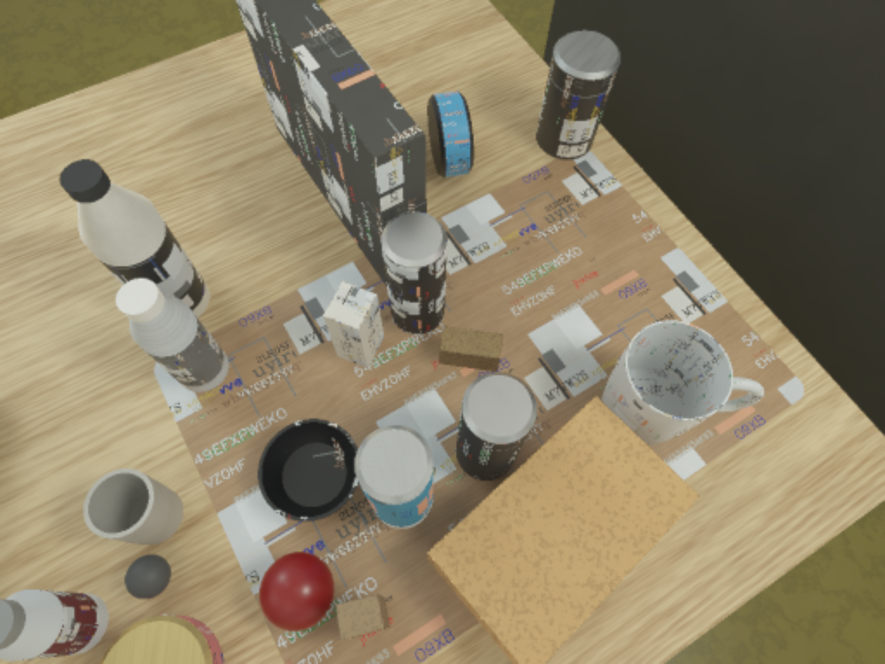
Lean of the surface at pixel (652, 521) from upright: 90 degrees
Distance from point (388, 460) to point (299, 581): 0.13 metres
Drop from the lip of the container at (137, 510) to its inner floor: 0.06 metres
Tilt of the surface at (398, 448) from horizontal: 0 degrees
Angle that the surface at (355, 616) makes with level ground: 0 degrees
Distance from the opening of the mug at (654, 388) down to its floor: 0.09 metres
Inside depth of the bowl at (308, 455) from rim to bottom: 0.02 metres
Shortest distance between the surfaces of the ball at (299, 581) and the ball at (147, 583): 0.08 metres
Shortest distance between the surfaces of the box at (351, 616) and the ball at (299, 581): 0.01 metres
